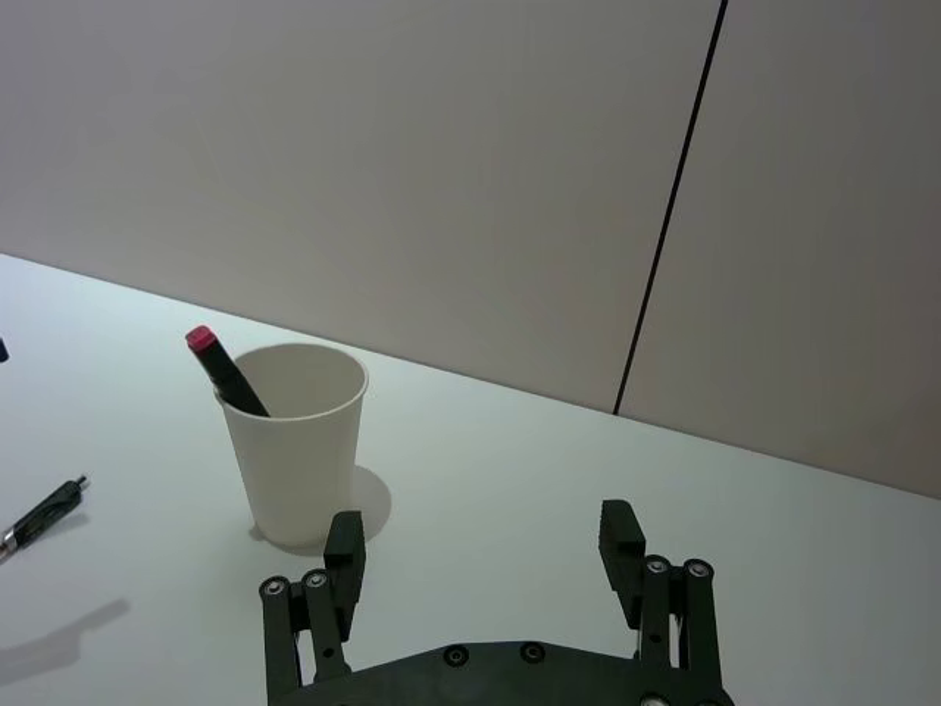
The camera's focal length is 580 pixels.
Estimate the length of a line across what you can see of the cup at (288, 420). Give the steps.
Actual size ~ 13.3 cm
Endpoints: (278, 544), (295, 344)
Apparent size = sqrt((295 - 278)**2 + (544 - 344)**2) = 201 px
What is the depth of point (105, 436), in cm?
46.0
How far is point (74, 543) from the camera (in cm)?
37.3
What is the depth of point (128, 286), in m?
0.669
